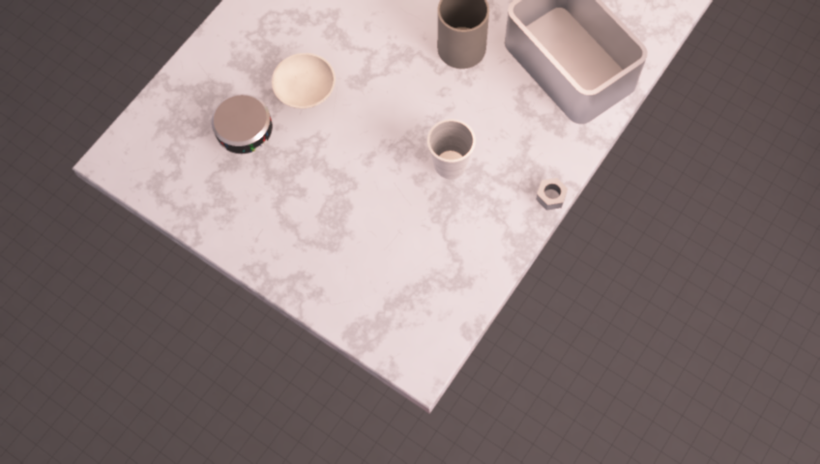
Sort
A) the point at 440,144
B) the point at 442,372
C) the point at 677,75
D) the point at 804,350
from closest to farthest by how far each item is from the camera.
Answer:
1. the point at 442,372
2. the point at 440,144
3. the point at 804,350
4. the point at 677,75

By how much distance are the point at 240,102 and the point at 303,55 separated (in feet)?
0.407

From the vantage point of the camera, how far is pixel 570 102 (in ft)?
4.796

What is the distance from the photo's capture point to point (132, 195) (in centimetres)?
146.4

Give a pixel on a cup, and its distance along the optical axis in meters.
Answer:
(451, 146), 1.466 meters

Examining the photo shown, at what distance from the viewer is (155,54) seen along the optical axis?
2.598 m

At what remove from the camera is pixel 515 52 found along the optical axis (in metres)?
1.522

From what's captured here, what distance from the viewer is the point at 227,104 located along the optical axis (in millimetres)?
1478

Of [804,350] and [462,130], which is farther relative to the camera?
[804,350]

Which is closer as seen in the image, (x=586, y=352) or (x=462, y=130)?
(x=462, y=130)

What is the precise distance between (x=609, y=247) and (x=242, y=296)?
858mm

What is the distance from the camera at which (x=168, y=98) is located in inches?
60.02

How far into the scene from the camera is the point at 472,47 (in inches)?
58.42

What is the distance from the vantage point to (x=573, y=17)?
5.116 ft

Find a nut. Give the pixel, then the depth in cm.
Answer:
[556,187], 144.1 cm

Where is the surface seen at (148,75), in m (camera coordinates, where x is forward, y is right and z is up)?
(2.575, -0.661, 0.395)

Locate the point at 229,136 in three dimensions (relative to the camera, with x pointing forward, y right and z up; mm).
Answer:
(1457, -258, 136)

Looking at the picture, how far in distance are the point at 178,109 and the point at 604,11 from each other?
2.107ft

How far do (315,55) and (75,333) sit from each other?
1.123m
